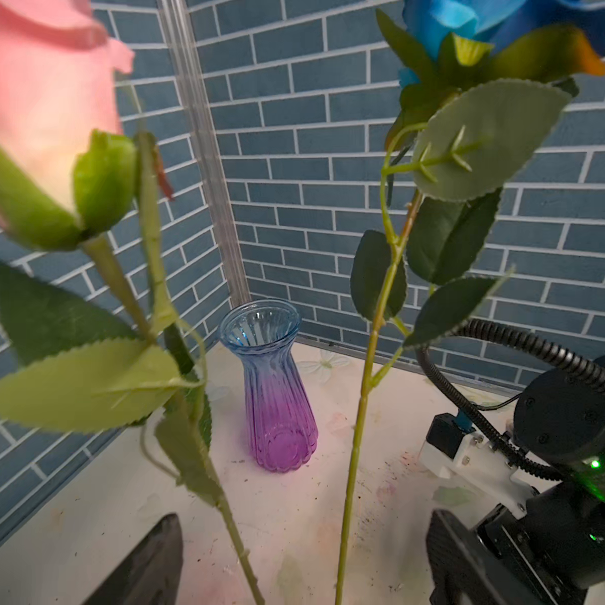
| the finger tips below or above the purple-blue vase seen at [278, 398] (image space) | below |
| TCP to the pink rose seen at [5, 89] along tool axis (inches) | 1.0 |
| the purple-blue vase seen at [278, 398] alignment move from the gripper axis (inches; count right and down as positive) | (-1.4, 7.5) |
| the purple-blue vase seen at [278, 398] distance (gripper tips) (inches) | 13.6 |
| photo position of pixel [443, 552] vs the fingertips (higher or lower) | lower |
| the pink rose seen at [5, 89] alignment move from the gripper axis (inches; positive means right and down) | (-2.6, -3.8) |
